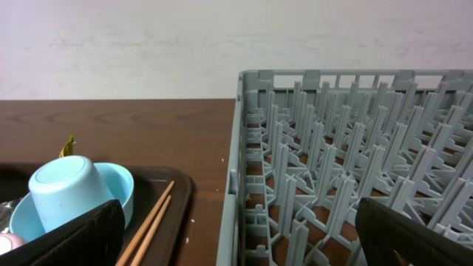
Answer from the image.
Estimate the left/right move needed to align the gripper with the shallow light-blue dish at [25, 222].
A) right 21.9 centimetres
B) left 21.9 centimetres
B
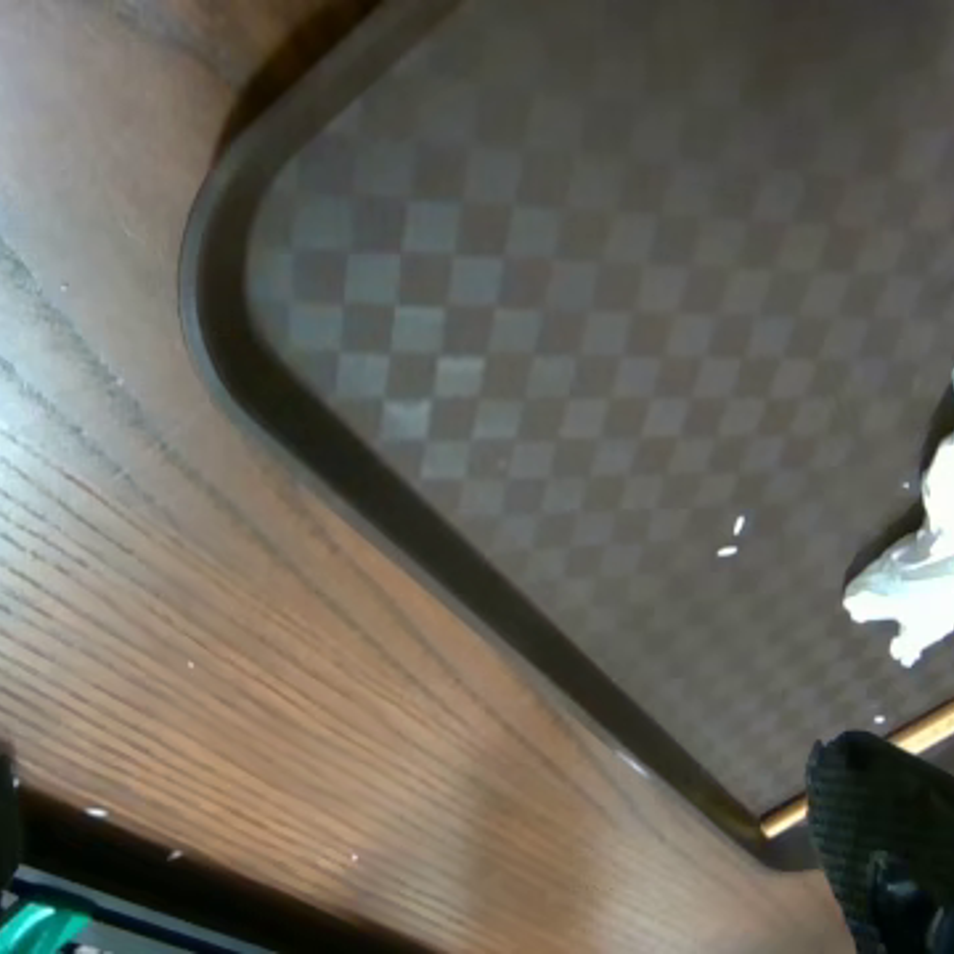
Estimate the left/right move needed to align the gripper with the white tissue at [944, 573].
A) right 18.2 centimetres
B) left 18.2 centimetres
A
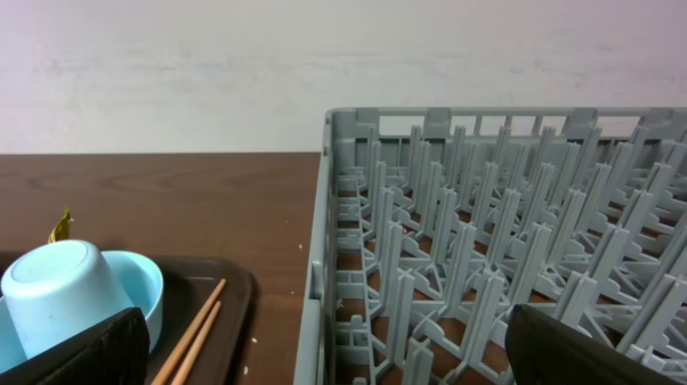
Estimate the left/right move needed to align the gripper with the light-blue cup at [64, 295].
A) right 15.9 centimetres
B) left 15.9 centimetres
B
